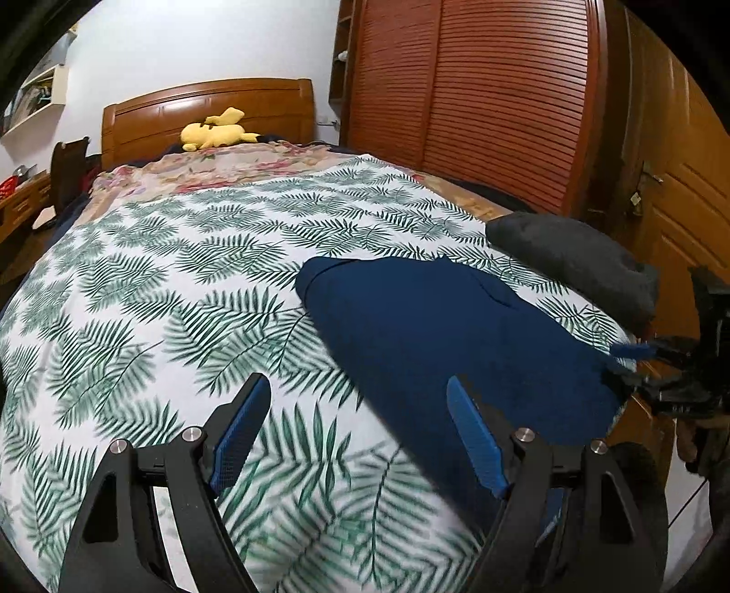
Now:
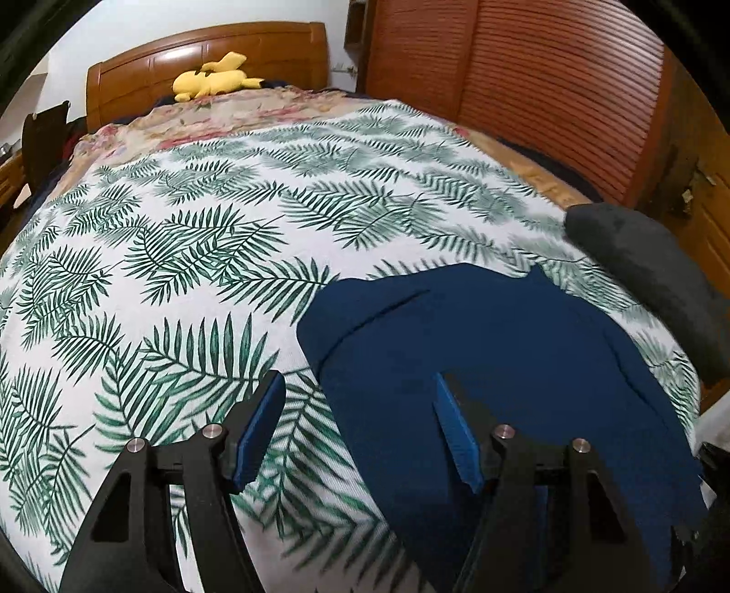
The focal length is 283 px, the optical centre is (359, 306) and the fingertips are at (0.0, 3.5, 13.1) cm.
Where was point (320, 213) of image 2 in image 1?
[307, 238]
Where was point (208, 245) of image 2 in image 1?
[236, 255]
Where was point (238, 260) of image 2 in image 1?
[257, 263]
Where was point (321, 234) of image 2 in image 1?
[309, 249]
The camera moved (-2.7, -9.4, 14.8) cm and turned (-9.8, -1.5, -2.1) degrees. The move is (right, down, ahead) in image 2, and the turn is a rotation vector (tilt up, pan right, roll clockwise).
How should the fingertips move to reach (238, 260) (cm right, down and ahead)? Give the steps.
In image 1: (257, 263)
Lens distortion: small
Corrected for the turn = (257, 263) rotated by (9.8, 1.5, 2.1) degrees = (264, 209)
Disparity in y = 209 − 260 = -51 px
Pixels from centre = 209 − 306 = -97 px
Depth = (focal length × move down − pixels from centre × move ahead) / disparity = (283 × (-9.4) − (-97) × 14.8) / (-51) = (-2660.2 − (-1435.6)) / (-51) = -1224.6 / (-51) = 24.0 cm
Right of the camera ≈ -11.0 cm
Down from the camera ≈ -4.2 cm
Offset = (right, down, depth) − fingertips = (-11.0, -4.2, 24.0) − (0.0, 3.5, 13.1) = (-11.0, -7.7, 10.9) cm
Is that point where the fingertips would close? no
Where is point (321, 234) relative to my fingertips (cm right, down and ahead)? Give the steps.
In image 1: (309, 249)
Lens distortion: small
Corrected for the turn = (309, 249) rotated by (9.8, 1.5, 2.1) degrees = (317, 195)
Disparity in y = 195 − 234 = -39 px
Pixels from centre = 195 − 306 = -111 px
Depth = (focal length × move down − pixels from centre × move ahead) / disparity = (283 × (-9.4) − (-111) × 14.8) / (-39) = (-2660.2 − (-1642.8)) / (-39) = -1017.4 / (-39) = 26.1 cm
Right of the camera ≈ -3.6 cm
Down from the camera ≈ -6.9 cm
Offset = (right, down, depth) − fingertips = (-3.6, -6.9, 26.1) − (0.0, 3.5, 13.1) = (-3.6, -10.4, 13.0) cm
Is that point where the fingertips would close? no
